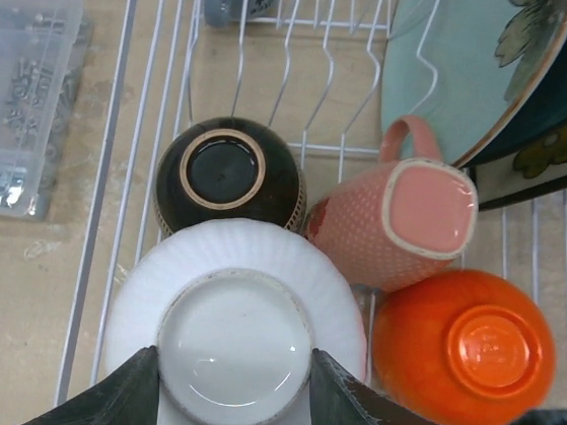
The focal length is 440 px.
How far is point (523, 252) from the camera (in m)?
0.335
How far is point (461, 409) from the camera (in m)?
0.245
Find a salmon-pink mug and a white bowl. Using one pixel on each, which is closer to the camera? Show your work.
Salmon-pink mug: at (388, 225), depth ≈ 21.6 cm
White bowl: at (236, 298), depth ≈ 14.7 cm
Depths: 14.7 < 21.6
Closer: white bowl
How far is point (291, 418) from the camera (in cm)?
14.3
